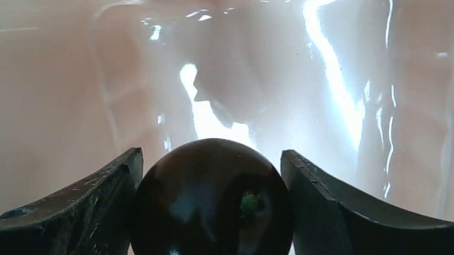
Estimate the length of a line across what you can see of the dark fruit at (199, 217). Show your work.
Physical span: about 6.1 cm
Edge pixels: (133, 217), (292, 217)
Span in the image = 292 - 133 = 159 px
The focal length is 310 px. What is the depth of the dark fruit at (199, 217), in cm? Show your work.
Distance from the camera = focal length * physical span / span in the image = 310 * 6.1 / 159 = 11.9 cm
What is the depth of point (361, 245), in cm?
6.8
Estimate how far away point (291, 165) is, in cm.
12.8
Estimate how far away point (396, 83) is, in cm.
18.3
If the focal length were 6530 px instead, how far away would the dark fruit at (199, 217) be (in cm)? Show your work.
Distance from the camera = focal length * physical span / span in the image = 6530 * 6.1 / 159 = 250.5 cm
